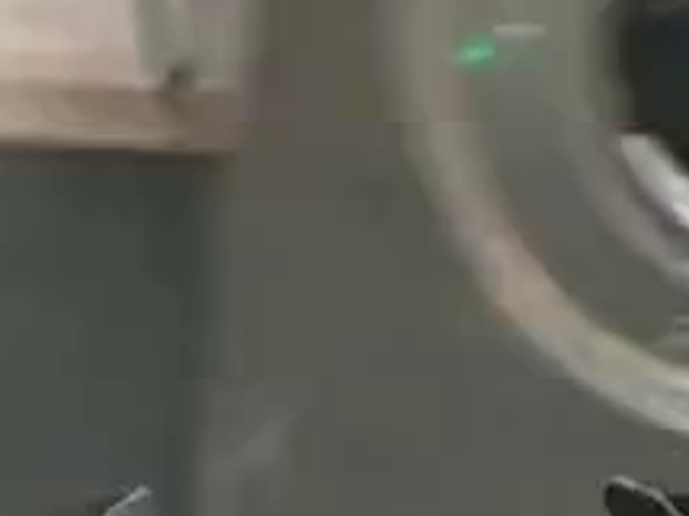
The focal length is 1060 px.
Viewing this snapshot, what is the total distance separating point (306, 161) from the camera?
451 millimetres

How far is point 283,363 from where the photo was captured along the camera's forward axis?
516 mm

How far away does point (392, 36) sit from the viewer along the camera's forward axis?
417 mm

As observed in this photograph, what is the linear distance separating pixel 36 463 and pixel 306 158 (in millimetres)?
543

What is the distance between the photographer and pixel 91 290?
1.102m

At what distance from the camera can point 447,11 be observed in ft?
1.249

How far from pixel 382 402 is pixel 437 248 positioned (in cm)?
9.9

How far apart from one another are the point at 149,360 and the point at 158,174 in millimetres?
360

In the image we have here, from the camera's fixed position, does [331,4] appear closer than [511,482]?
Yes

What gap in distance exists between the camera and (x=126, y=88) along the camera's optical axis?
1383 mm

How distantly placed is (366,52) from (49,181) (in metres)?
0.925

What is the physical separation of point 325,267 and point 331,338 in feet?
0.137

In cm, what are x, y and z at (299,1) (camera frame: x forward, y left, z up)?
(41.1, 1.7, 10.0)

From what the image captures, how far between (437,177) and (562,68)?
0.232ft

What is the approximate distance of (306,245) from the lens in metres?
0.476

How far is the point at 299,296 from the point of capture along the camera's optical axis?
0.493m

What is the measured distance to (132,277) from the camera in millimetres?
1124

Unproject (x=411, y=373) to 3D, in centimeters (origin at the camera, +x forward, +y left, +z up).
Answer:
(52.3, -3.3, -5.7)

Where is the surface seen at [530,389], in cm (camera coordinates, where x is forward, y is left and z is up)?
(53.0, -9.3, -6.5)
